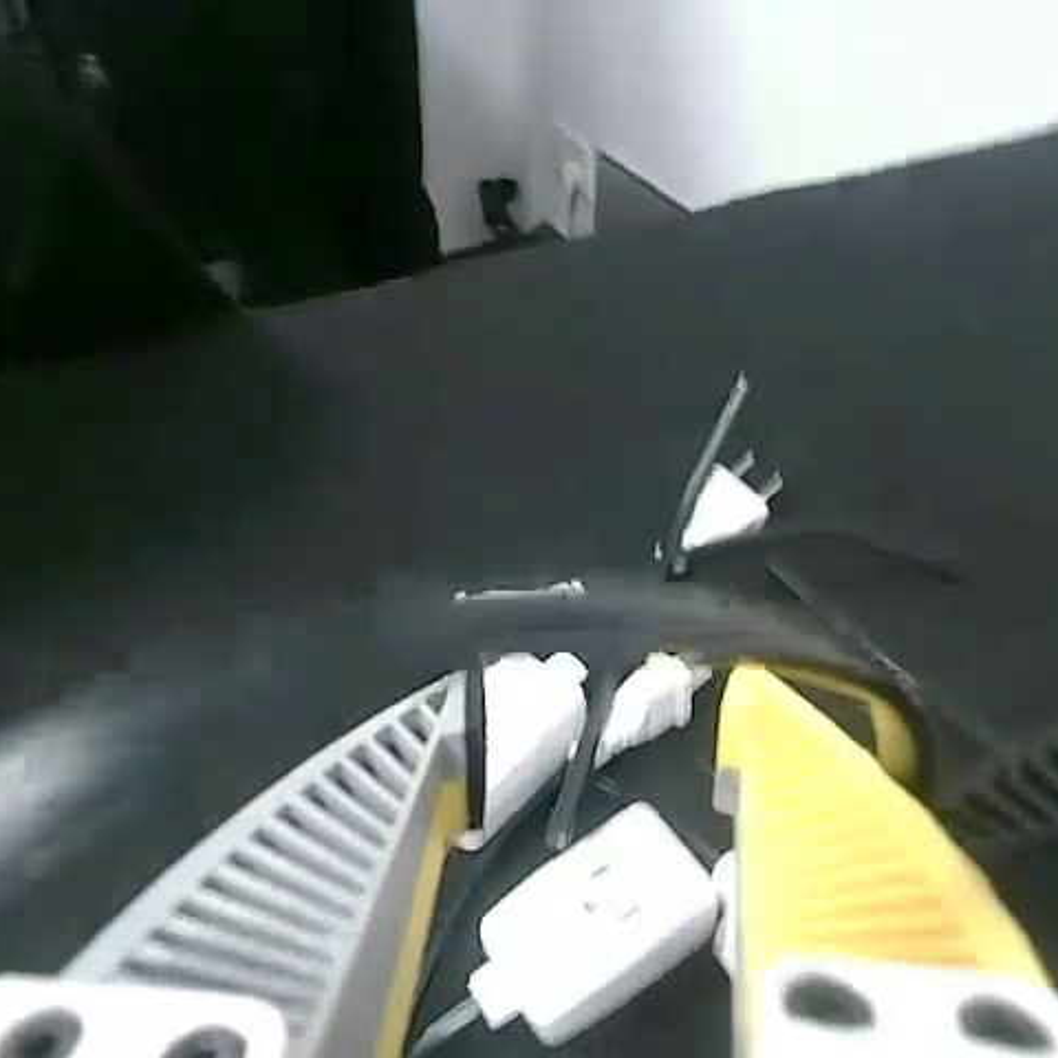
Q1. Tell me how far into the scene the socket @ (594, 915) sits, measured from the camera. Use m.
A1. Roughly 0.223m

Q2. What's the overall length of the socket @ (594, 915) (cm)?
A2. Roughly 5.8cm

